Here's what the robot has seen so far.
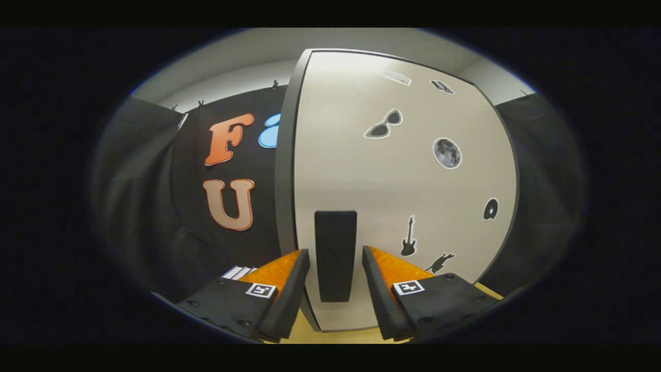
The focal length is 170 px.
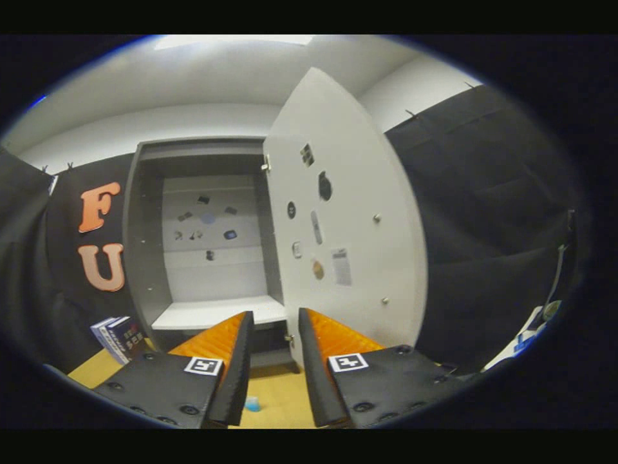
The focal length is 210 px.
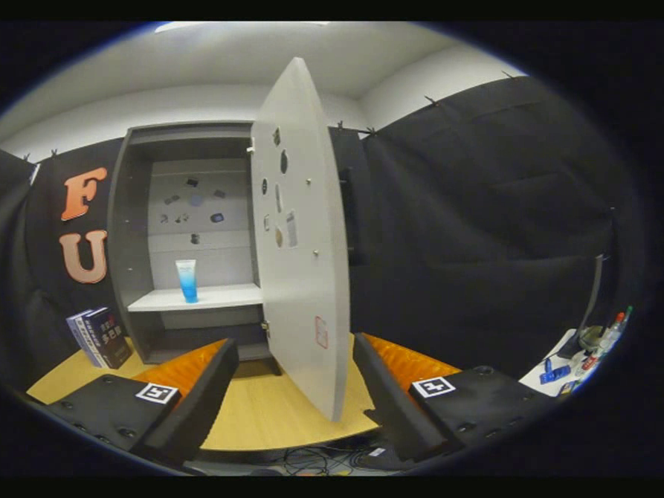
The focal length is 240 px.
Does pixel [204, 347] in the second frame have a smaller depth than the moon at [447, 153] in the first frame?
yes
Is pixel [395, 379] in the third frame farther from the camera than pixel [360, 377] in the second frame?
yes
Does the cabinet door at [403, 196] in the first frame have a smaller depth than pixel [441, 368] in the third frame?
no
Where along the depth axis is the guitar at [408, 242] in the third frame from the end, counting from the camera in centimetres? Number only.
17.9
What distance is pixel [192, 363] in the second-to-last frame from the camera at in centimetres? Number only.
6.1
